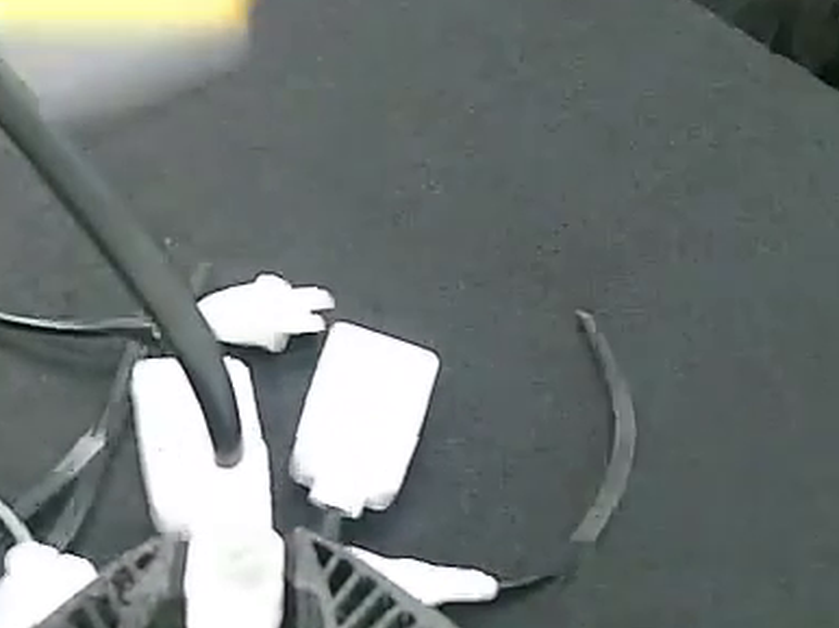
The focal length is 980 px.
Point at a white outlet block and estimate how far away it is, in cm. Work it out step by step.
Position in the image: (361, 418)
Edges: (303, 404), (418, 443)
Span in pixels = √((418 − 303)² + (443 − 404)²) = 121 px
Physical span ≈ 3.5 cm
Distance = focal length × physical span ÷ span in pixels = 980 × 3.5 ÷ 121 = 28.3 cm
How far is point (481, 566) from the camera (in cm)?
28.3
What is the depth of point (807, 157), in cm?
40.0
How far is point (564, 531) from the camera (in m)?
0.294
